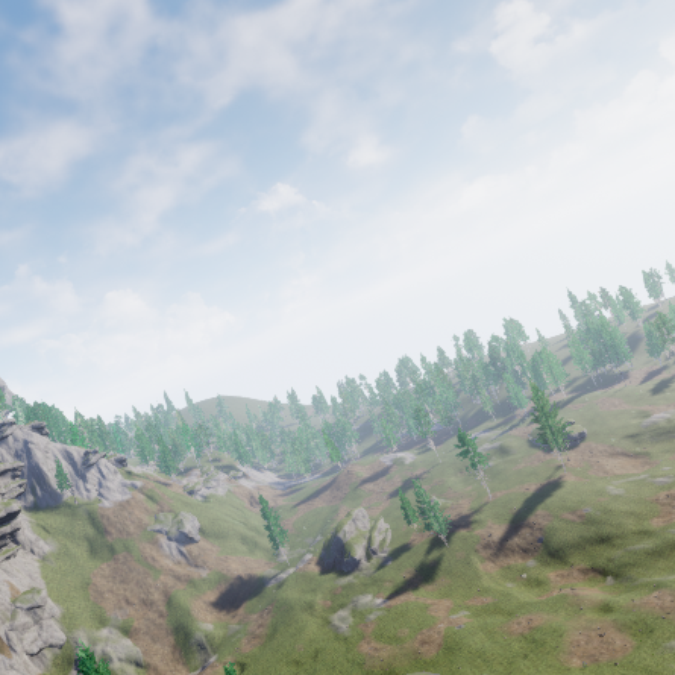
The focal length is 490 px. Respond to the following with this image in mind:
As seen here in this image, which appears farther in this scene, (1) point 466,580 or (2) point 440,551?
(2) point 440,551

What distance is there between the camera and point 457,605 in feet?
204

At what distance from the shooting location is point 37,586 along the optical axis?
70.9m

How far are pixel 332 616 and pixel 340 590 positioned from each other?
5145 mm

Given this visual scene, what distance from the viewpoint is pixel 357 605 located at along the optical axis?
221 feet

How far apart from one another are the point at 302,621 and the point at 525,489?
4079 centimetres

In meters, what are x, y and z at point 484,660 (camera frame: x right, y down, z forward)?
(13.22, 30.36, 49.20)

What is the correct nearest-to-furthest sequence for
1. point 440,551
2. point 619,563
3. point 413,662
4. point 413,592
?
point 413,662, point 619,563, point 413,592, point 440,551

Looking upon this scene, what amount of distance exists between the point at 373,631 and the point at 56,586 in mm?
50463

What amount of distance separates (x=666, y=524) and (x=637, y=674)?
26235 mm

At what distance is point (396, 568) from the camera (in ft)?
241

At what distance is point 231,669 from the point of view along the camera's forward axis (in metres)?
33.6

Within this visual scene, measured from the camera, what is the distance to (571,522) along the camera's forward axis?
233ft

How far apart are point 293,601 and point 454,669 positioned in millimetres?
29830

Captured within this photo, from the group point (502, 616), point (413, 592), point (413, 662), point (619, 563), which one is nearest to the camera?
point (413, 662)

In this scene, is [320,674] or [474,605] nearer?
[320,674]

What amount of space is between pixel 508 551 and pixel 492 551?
214cm

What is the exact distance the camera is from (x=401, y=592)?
221ft

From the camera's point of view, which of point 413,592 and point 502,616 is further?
point 413,592

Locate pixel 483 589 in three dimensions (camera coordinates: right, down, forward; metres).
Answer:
(17.36, 31.34, 64.86)

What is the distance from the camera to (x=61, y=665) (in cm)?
6472

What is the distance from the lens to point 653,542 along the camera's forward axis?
60863 millimetres

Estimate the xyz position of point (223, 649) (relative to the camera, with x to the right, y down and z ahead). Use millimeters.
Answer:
(-16375, 43026, 67238)
